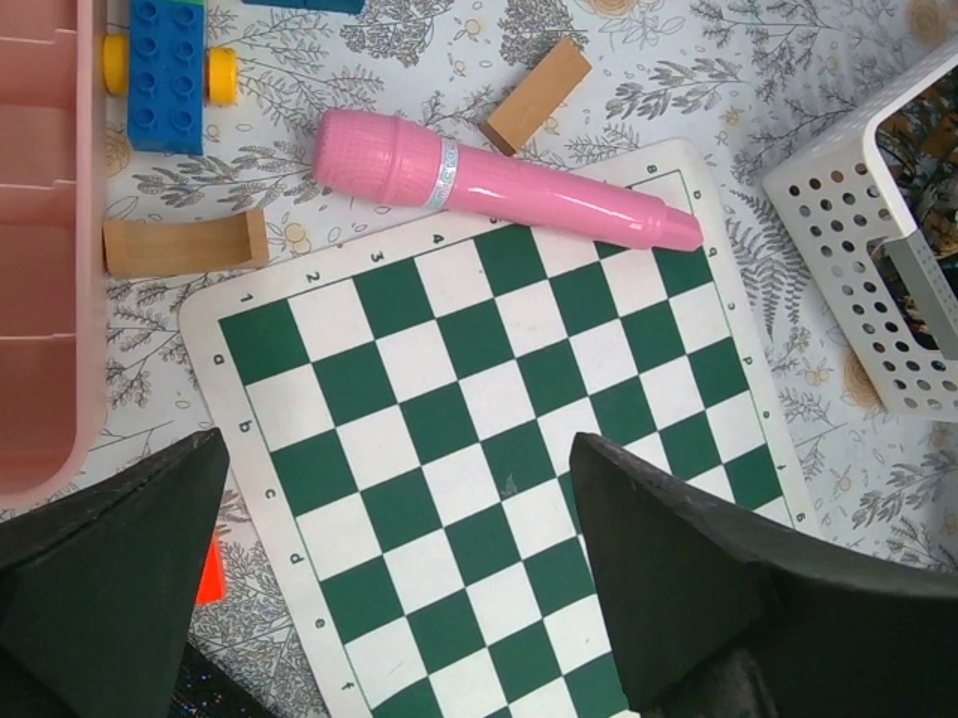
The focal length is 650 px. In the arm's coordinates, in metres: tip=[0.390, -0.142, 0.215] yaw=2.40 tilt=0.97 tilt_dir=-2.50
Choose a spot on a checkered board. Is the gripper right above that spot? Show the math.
Checkered board: at (413, 358)
Going straight down, the gripper lands at: (298, 427)
Gap right in the picture ≈ 0.063 m
Gap up in the picture ≈ 0.038 m
Picture right, in the arm's axes = (cos(yaw), sin(yaw)) = (cos(2.40), sin(2.40)) = (-0.737, 0.675)
Picture up, in the arm's axes = (-sin(yaw), cos(yaw)) = (-0.675, -0.737)
Move = gap right × picture right + gap up × picture up = 0.063 × (-0.737, 0.675) + 0.038 × (-0.675, -0.737) = (-0.072, 0.015) m
Goal = tip + move = (0.390, -0.142) + (-0.072, 0.015) = (0.318, -0.127) m
Distance to move = √((-0.072)² + 0.015²) = 0.074 m
Lined up (within 0.02 m)? 0.074 ≥ 0.02, so no
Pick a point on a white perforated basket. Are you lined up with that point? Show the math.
White perforated basket: at (833, 190)
Going straight down, the gripper lands at: (298, 427)
Gap right in the picture ≈ 0.301 m
Gap up in the picture ≈ 0.138 m
Picture right, in the arm's axes = (cos(yaw), sin(yaw)) = (cos(2.40), sin(2.40)) = (-0.737, 0.675)
Picture up, in the arm's axes = (-sin(yaw), cos(yaw)) = (-0.675, -0.737)
Move = gap right × picture right + gap up × picture up = 0.301 × (-0.737, 0.675) + 0.138 × (-0.675, -0.737) = (-0.315, 0.101) m
Goal = tip + move = (0.390, -0.142) + (-0.315, 0.101) = (0.075, -0.041) m
Distance to move = √((-0.315)² + 0.101²) = 0.331 m
Lined up (within 0.02 m)? 0.331 ≥ 0.02, so no
